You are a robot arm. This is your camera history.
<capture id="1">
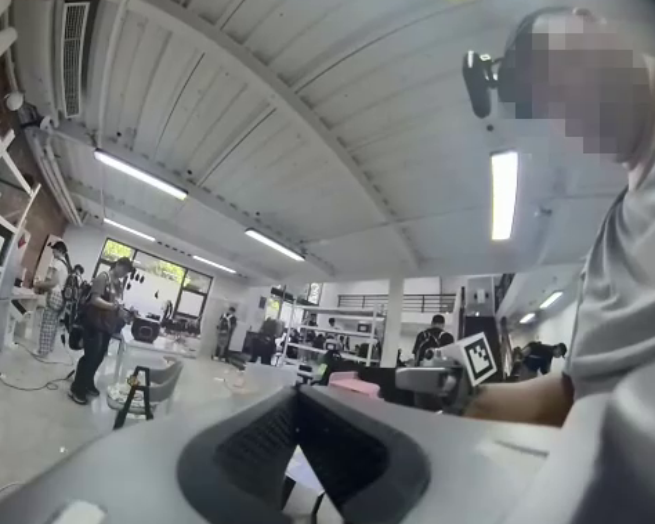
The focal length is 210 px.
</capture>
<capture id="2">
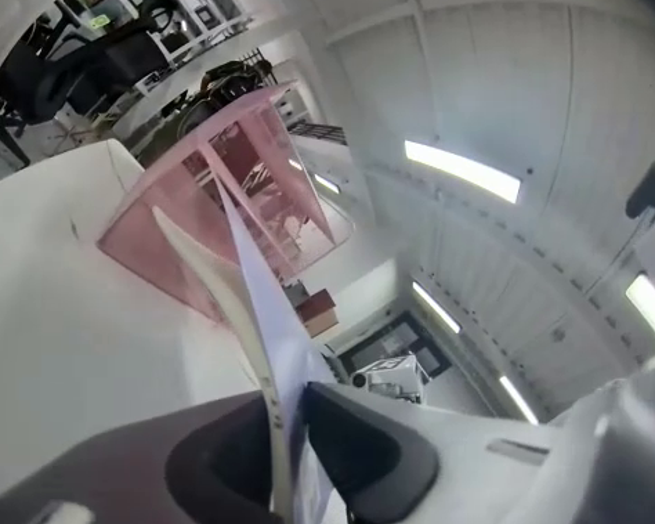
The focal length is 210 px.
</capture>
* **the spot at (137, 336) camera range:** 0.15 meters
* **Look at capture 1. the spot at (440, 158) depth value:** 1.84 meters
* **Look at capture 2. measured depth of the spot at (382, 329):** 5.39 meters
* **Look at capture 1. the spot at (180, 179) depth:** 2.36 meters
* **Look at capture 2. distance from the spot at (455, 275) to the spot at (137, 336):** 3.86 meters
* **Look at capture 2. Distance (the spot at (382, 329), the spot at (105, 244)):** 5.81 meters
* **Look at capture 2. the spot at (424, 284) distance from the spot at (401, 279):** 0.49 meters
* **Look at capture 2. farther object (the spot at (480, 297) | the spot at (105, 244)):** the spot at (480, 297)
